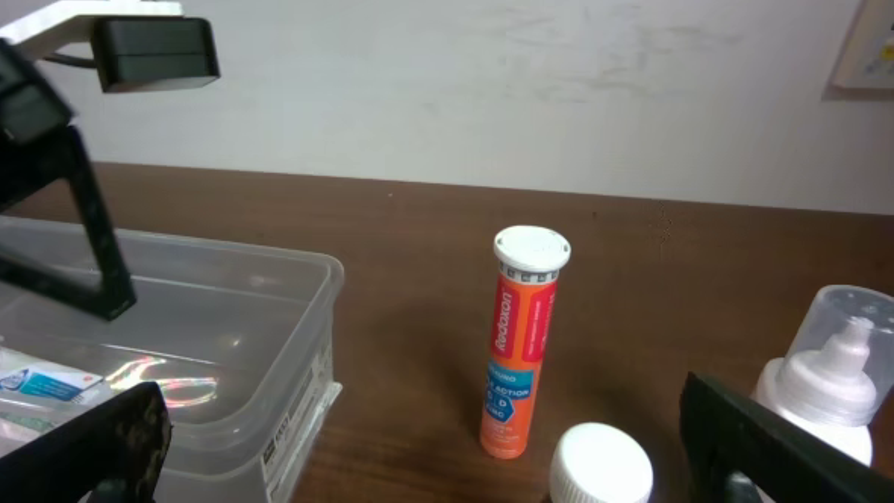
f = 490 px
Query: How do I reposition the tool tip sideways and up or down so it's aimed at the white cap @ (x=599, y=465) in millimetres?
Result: right: 60 mm; down: 58 mm
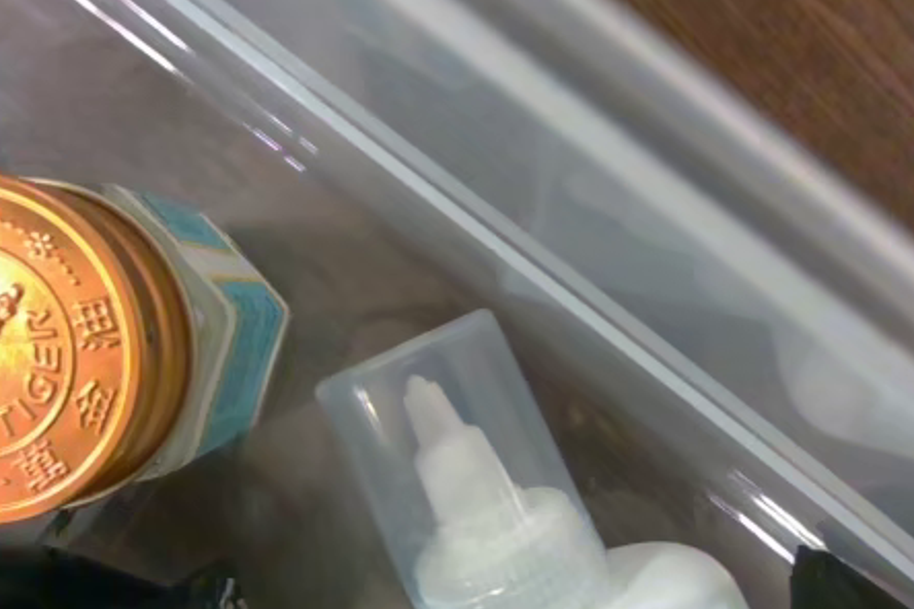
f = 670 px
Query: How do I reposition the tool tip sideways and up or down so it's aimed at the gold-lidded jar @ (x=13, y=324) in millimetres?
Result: left: 55 mm; up: 42 mm
